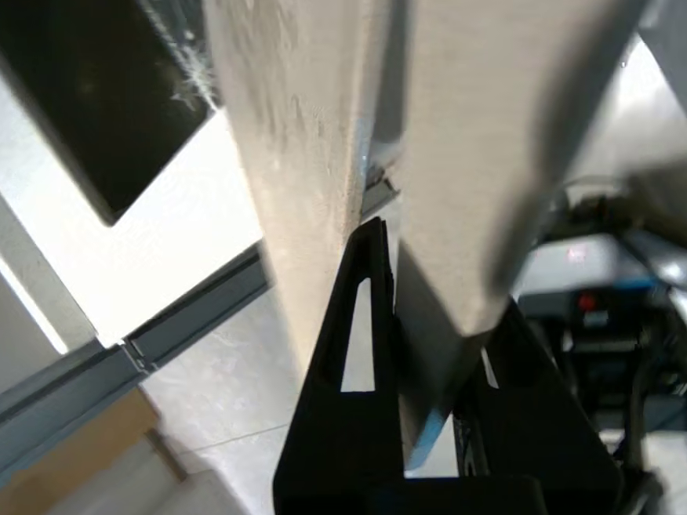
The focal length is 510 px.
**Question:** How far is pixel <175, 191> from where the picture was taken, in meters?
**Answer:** ~0.459 meters

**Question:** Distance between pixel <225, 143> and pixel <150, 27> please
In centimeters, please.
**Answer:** ~37.3 centimeters

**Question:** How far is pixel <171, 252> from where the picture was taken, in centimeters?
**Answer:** ~50.1 centimeters

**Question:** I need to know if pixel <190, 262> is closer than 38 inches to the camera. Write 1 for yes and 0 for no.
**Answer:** 1

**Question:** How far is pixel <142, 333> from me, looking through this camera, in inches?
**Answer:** ~29.1 inches

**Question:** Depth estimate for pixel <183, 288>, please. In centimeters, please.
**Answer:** ~52.4 centimeters

